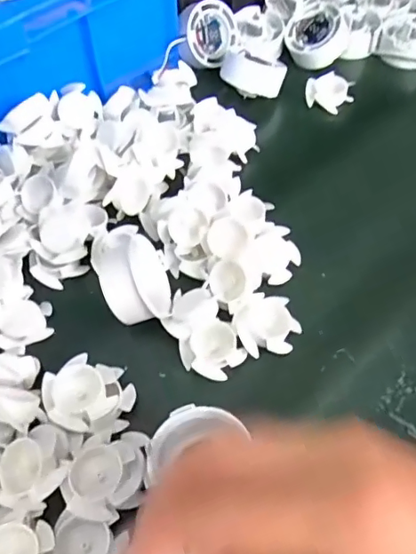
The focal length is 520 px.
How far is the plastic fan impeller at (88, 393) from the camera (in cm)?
30.2
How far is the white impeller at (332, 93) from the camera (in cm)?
46.6
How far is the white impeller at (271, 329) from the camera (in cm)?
32.8
